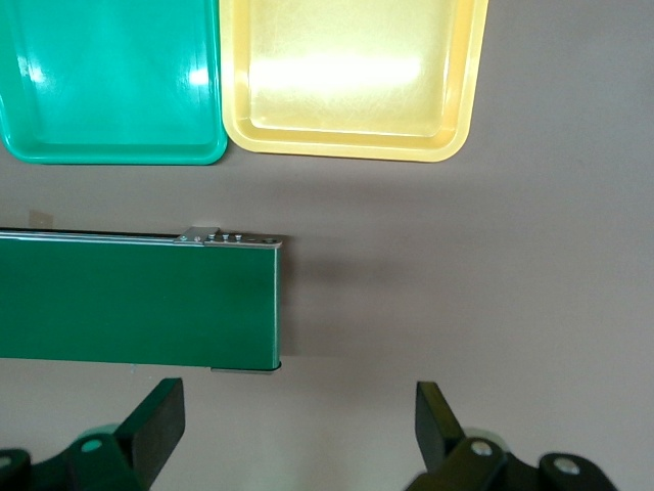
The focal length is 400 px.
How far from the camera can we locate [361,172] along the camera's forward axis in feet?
1.52

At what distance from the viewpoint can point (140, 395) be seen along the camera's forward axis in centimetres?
56.4

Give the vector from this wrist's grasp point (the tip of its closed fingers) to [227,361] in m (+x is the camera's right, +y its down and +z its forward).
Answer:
(-0.109, 0.074, 0.299)

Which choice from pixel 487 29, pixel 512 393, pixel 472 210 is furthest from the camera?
pixel 512 393

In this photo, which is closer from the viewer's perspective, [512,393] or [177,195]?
[177,195]

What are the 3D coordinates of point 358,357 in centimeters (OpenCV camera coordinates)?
(3.9, 15.0, 53.7)

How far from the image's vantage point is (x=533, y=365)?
536 mm

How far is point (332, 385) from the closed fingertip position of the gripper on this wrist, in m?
0.41

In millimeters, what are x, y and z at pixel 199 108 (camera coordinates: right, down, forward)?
(-147, -156, 445)

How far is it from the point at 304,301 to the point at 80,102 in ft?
1.15

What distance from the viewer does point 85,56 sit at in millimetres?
430

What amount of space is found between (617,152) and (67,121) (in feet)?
2.08

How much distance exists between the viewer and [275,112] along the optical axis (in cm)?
44.6

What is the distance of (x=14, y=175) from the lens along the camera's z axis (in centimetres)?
47.3

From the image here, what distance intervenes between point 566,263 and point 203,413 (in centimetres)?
53.5

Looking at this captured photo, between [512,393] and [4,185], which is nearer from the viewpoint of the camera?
[4,185]

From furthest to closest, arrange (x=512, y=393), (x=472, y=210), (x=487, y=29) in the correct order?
(x=512, y=393)
(x=472, y=210)
(x=487, y=29)

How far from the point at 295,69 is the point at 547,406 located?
21.98 inches

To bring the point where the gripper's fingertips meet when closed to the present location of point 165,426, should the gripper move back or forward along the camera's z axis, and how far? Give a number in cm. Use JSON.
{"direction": "back", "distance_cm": 3.1}

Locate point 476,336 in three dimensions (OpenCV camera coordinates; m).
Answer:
(0.196, 0.118, 0.525)

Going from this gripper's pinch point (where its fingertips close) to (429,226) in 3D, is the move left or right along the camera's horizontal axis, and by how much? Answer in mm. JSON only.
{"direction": "right", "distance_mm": 133}

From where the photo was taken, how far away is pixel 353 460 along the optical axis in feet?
1.94

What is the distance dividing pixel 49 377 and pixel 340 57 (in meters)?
0.58

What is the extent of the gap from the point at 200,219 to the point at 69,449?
0.40 meters

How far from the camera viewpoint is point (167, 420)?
0.13 m

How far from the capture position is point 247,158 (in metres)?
0.46
